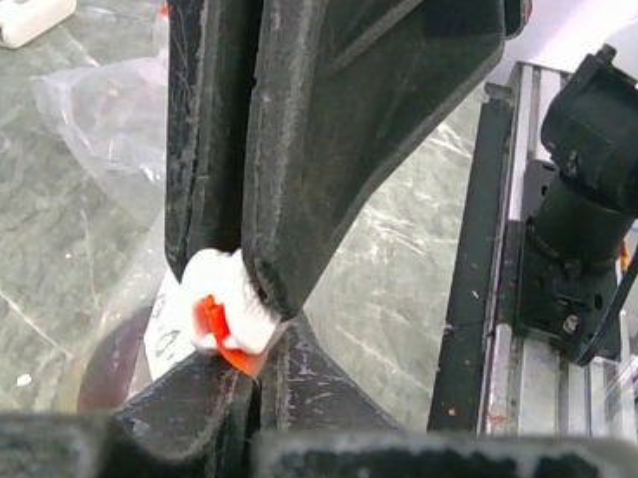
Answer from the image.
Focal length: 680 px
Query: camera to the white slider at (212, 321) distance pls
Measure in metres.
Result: 0.095
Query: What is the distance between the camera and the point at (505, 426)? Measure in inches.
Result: 15.7
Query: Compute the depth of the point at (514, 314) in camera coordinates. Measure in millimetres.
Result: 463
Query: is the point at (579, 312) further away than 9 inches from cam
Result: Yes
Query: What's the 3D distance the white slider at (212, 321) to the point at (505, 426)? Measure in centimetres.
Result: 34.2
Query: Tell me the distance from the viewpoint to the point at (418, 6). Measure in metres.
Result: 0.128
